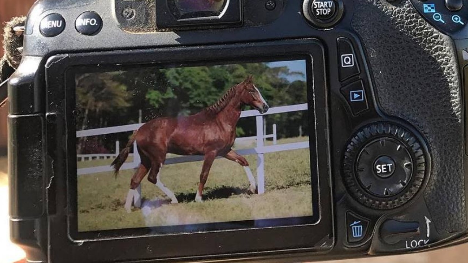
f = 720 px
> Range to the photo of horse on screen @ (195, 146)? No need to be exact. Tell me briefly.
The photo of horse on screen @ (195, 146) sits about 20 cm away.
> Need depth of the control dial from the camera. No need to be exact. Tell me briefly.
19 cm, roughly.
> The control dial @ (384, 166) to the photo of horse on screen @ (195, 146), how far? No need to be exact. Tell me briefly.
It comes to 5 cm.
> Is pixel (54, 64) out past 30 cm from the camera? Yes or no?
No.
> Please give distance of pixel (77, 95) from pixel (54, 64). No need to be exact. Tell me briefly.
Roughly 1 cm in a straight line.
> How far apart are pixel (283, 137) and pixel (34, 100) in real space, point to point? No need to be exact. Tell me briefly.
It's about 7 cm.
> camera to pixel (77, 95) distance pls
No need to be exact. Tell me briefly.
Close to 20 cm.
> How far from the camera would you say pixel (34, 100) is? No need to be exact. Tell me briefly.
Its depth is about 19 cm.
